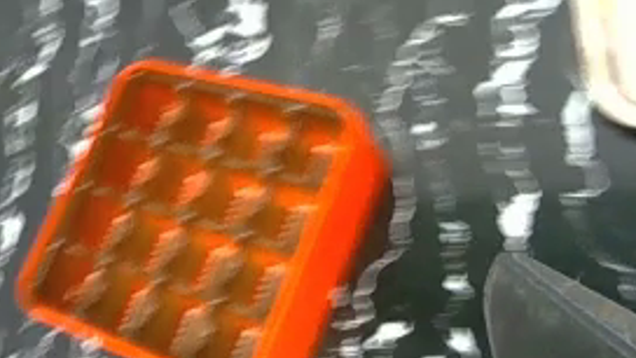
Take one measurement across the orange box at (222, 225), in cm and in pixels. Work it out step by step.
Actual size ≈ 19.4 cm
Endpoints: (77, 163), (344, 277)
Apparent size = √((344 − 77)² + (277 − 163)²) = 290 px
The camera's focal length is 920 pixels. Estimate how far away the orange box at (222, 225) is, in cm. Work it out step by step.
Depth = focal length × actual size ÷ apparent size = 920 × 19.4 ÷ 290 = 61.5 cm
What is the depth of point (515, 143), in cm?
55.0
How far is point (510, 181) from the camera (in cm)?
54.2
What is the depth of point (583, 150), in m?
0.531
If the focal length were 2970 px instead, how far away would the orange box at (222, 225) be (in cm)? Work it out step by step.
Depth = focal length × actual size ÷ apparent size = 2970 × 19.4 ÷ 290 = 198.7 cm
